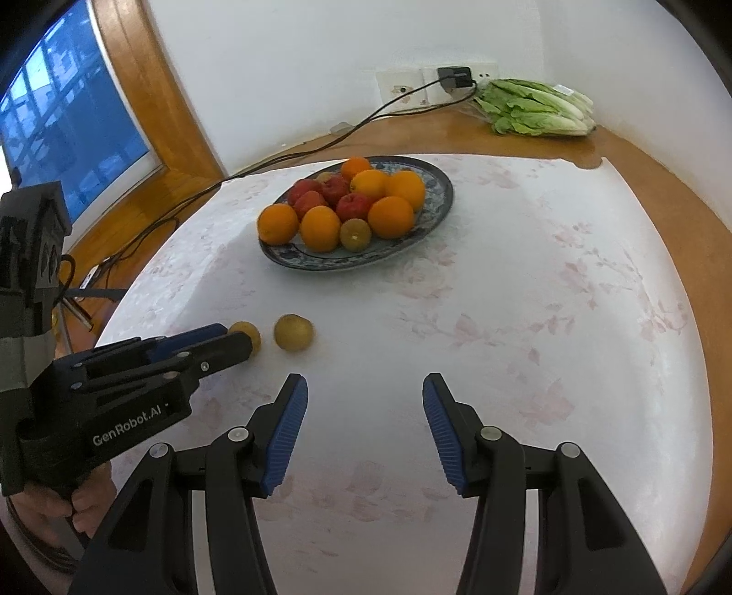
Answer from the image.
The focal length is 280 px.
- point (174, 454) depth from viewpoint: 0.063m
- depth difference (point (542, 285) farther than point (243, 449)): 0.091m
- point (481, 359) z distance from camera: 0.144m
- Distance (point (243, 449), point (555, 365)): 0.152m
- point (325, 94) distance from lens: 0.395m
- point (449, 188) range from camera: 0.213m
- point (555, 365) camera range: 0.128m
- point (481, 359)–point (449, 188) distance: 0.145m
